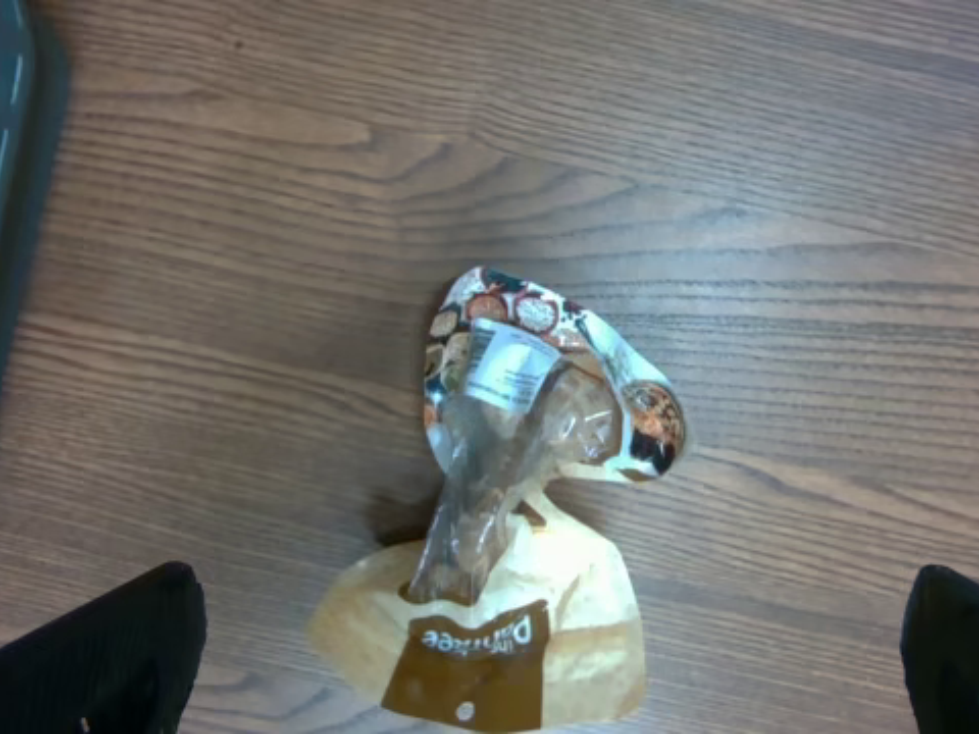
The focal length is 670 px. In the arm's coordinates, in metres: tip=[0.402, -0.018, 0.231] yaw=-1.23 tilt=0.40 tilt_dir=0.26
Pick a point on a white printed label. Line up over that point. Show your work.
White printed label: at (510, 363)
Going straight down, the gripper lands at: (527, 422)
Error right in the picture ~ -0.007 m
Error up in the picture ~ 0.025 m
Picture right, in the arm's axes = (cos(yaw), sin(yaw)) = (cos(-1.23), sin(-1.23)) = (0.334, -0.942)
Picture up, in the arm's axes = (-sin(yaw), cos(yaw)) = (0.942, 0.334)
Move = error right * picture right + error up * picture up = -0.007 * (0.334, -0.942) + 0.025 * (0.942, 0.334) = (0.021, 0.015) m
New position = tip + move = (0.402, -0.018) + (0.021, 0.015) = (0.423, -0.003) m
Distance to move = sqrt(0.021**2 + 0.015**2) = 0.026 m
Lined up before the move (within 0.02 m)? 0.026 >= 0.02, so no
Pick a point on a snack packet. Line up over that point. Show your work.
Snack packet: at (474, 624)
Going straight down, the gripper lands at: (527, 422)
Error right in the picture ~ -0.023 m
Error up in the picture ~ -0.088 m
Picture right, in the arm's axes = (cos(yaw), sin(yaw)) = (cos(-1.23), sin(-1.23)) = (0.334, -0.942)
Picture up, in the arm's axes = (-sin(yaw), cos(yaw)) = (0.942, 0.334)
Move = error right * picture right + error up * picture up = -0.023 * (0.334, -0.942) + (-0.088) * (0.942, 0.334) = (-0.091, -0.008) m
New position = tip + move = (0.402, -0.018) + (-0.091, -0.008) = (0.311, -0.026) m
Distance to move = sqrt((-0.091)**2 + (-0.008)**2) = 0.091 m
Lined up before the move (within 0.02 m)? 0.091 >= 0.02, so no
